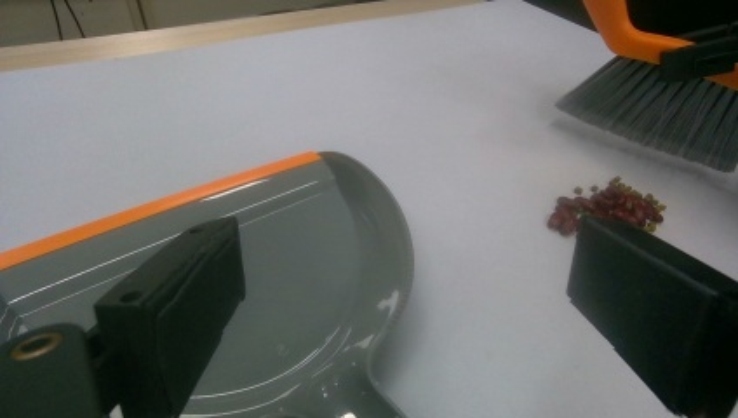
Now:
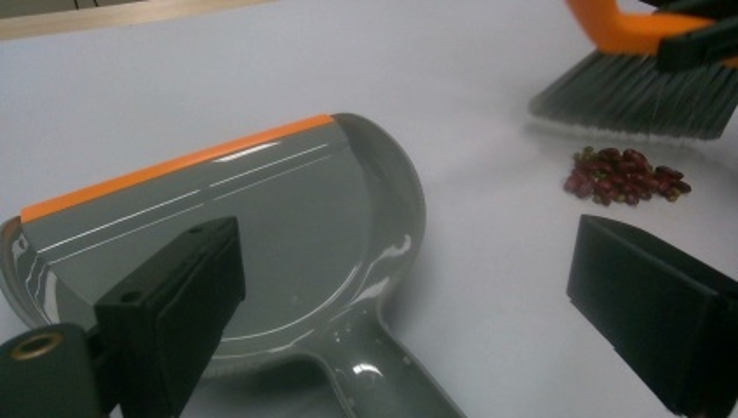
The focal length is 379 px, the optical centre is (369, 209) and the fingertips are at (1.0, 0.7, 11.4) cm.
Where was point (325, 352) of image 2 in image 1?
[311, 409]
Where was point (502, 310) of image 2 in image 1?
[491, 356]
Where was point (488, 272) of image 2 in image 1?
[476, 316]
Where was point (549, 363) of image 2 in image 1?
[539, 410]
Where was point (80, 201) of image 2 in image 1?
[60, 245]
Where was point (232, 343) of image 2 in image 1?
[207, 401]
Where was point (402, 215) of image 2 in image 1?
[390, 259]
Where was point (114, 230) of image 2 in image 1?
[92, 278]
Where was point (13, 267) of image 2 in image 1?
out of view
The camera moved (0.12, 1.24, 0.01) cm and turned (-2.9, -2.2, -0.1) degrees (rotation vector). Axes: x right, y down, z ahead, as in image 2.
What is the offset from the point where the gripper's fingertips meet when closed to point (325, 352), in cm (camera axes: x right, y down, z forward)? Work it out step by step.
In image 1: (311, 409)
Lens distortion: small
With the camera's turn undone = (311, 409) rotated by (2.9, 2.2, 0.1) degrees = (327, 384)
Disparity in y = 384 − 352 = 32 px
Pixels from centre = 384 − 209 = 175 px
Depth = (focal length × move down − pixels from centre × move ahead) / disparity = (379 × 1.24 − 175 × 0.01) / 32 = (469.96 − 1.75) / 32 = 468.21 / 32 = 14.6 cm
Right of the camera = (x − centre x) × depth / focal length = (325 − 369) × 14.6 / 379 = -1.7 cm
Down from the camera = (y − centre y) × depth / focal length = (352 − 209) × 14.6 / 379 = 5.5 cm
From the fingertips = (right, down, depth) − fingertips = (-1.7, 5.5, 14.6) − (1.0, 0.7, 11.4) = (-2.7, 4.8, 3.2) cm
Between the fingers? no
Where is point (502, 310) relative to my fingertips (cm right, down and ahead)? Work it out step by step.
In image 1: (491, 356)
Lens distortion: small
With the camera's turn undone = (491, 356) rotated by (2.9, 2.2, 0.1) degrees = (505, 336)
Disparity in y = 336 − 310 = 26 px
Pixels from centre = 336 − 209 = 127 px
Depth = (focal length × move down − pixels from centre × move ahead) / disparity = (379 × 1.24 − 127 × 0.01) / 26 = (469.96 − 1.27) / 26 = 468.69 / 26 = 18.0 cm
Right of the camera = (x − centre x) × depth / focal length = (502 − 369) × 18.0 / 379 = 6.3 cm
Down from the camera = (y − centre y) × depth / focal length = (310 − 209) × 18.0 / 379 = 4.8 cm
From the fingertips = (right, down, depth) − fingertips = (6.3, 4.8, 18.0) − (1.0, 0.7, 11.4) = (5.3, 4.1, 6.6) cm
Between the fingers? no
